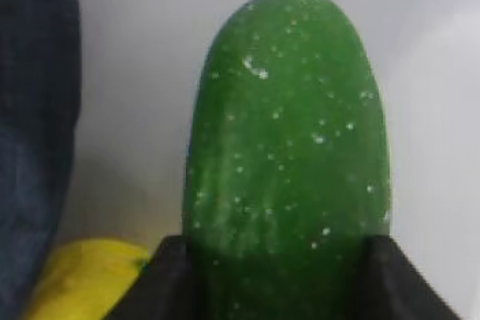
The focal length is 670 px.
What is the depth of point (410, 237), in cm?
17.4
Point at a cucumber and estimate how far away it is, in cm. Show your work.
Pixel: (287, 179)
Opposite edges: (191, 242), (362, 245)
Span in pixels = √((362 - 191)² + (245 - 242)²) = 171 px
Actual span ≈ 2.8 cm
Distance = focal length · actual span / span in pixels = 670 · 2.8 / 171 = 11.0 cm
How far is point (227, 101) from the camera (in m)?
0.109
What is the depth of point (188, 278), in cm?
10.0
